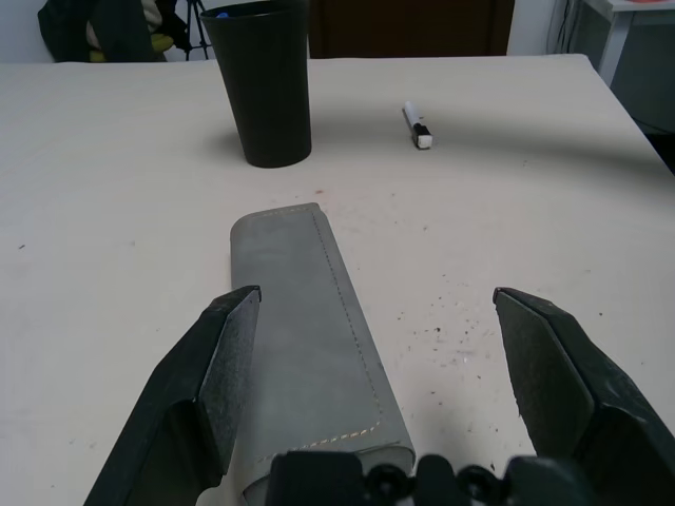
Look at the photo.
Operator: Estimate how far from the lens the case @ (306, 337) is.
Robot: It's about 16.3 cm away.
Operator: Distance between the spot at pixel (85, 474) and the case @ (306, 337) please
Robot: Close to 9.7 cm.
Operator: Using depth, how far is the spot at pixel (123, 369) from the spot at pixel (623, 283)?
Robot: Somewhere around 25.1 cm.
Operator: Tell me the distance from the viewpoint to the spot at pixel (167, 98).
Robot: I'd say 53.5 cm.
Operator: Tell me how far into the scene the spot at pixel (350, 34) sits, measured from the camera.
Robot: The depth is 181.5 cm.
